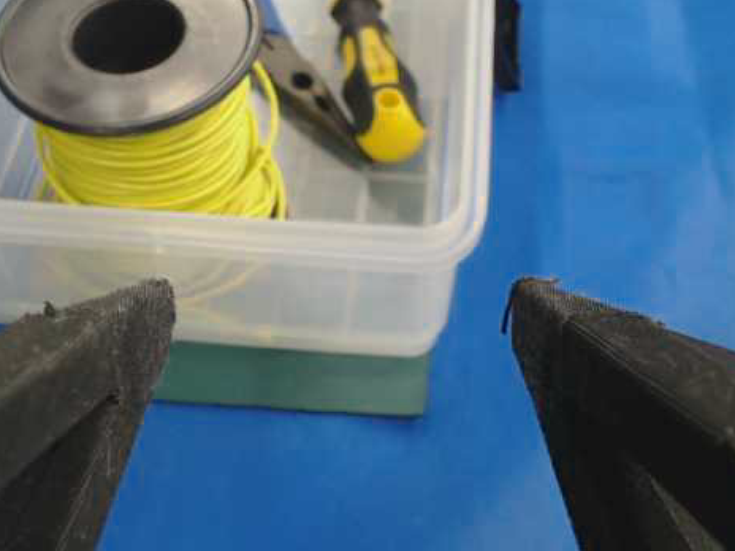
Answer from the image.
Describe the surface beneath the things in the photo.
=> They are on a bright blue surface.
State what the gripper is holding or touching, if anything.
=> The gripper's jaws are open and hold nothing.
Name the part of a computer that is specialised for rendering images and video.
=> The graphics processing unit (GPU)
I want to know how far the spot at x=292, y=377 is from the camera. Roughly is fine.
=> 33 cm
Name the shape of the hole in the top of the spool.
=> Round
